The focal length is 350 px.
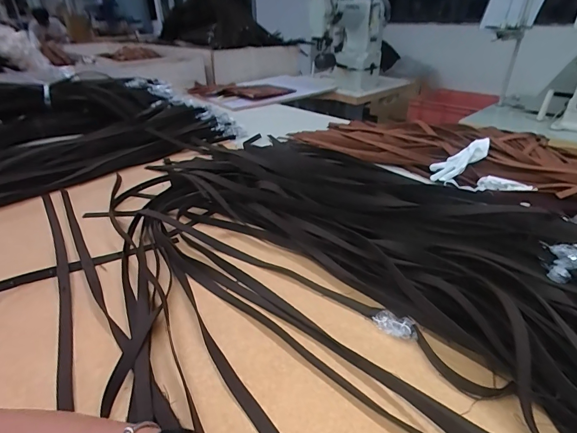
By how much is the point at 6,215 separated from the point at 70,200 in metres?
0.120

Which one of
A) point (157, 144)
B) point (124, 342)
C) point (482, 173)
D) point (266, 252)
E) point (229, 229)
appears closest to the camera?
point (124, 342)

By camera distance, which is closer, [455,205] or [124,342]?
[124,342]

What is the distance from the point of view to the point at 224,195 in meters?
0.716

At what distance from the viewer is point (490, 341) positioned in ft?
1.348

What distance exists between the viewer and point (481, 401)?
375 millimetres

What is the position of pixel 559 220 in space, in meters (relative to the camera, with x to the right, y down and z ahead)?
(0.376, 0.005, 0.490)

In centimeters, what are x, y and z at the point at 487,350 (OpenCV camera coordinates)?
(23.2, 15.6, 41.2)

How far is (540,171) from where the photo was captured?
738 mm

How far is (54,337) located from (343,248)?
415 millimetres

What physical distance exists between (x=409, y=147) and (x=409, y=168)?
7.2cm

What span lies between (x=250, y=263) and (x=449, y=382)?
12.98 inches

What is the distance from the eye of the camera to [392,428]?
35.2 centimetres

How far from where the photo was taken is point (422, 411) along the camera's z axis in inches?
14.32

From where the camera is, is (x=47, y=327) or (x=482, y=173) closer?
(x=47, y=327)

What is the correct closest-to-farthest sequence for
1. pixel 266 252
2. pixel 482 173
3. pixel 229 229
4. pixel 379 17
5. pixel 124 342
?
pixel 124 342
pixel 266 252
pixel 229 229
pixel 482 173
pixel 379 17

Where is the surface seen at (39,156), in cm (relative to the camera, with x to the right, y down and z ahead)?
(-62.0, -15.0, 88.0)

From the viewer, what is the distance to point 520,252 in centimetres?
47.3

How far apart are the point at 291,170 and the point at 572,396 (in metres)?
0.521

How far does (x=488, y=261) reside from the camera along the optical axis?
459 mm

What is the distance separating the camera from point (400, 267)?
0.502 meters

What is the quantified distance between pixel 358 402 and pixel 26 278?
51.1 centimetres

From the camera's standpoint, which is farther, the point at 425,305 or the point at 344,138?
the point at 344,138
